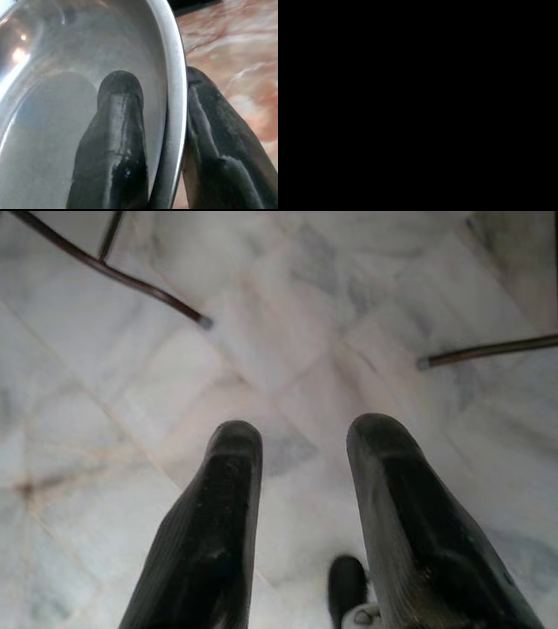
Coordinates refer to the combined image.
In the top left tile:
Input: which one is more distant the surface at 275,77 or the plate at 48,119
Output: surface at 275,77
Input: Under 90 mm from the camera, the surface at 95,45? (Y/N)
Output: N
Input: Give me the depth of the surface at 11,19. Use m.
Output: 0.181
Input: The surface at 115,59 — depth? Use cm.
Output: 13.9
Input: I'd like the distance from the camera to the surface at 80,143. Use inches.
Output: 2.7
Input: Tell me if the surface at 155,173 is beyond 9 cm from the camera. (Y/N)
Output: N
